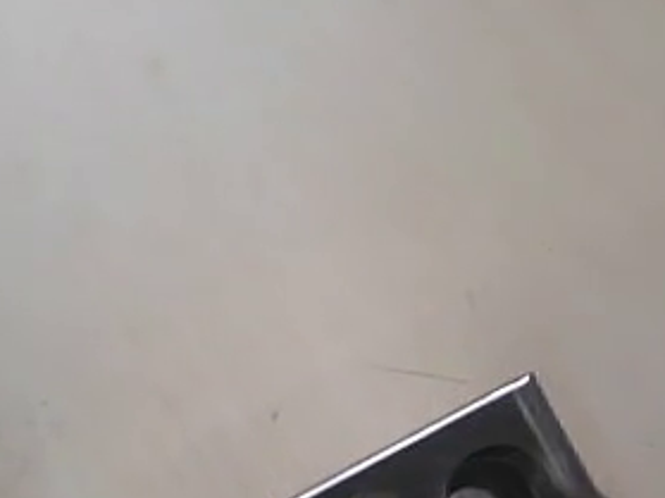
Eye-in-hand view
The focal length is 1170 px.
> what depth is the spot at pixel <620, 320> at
The depth is 28.8 centimetres.
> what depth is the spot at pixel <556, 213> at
The depth is 29.6 centimetres.
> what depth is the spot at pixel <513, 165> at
The depth is 30.0 centimetres.
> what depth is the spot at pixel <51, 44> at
The depth is 32.1 centimetres.
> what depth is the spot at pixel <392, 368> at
The depth is 28.9 centimetres.
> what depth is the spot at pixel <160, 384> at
The depth is 29.3 centimetres.
